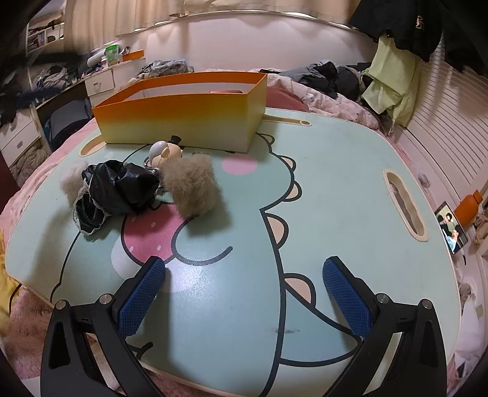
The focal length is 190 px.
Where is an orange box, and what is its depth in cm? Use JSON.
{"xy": [155, 109], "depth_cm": 16.9}
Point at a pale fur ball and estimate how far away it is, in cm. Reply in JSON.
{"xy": [188, 178], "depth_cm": 11.7}
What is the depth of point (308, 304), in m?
0.092
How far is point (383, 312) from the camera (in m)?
0.050
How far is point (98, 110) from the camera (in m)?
0.182
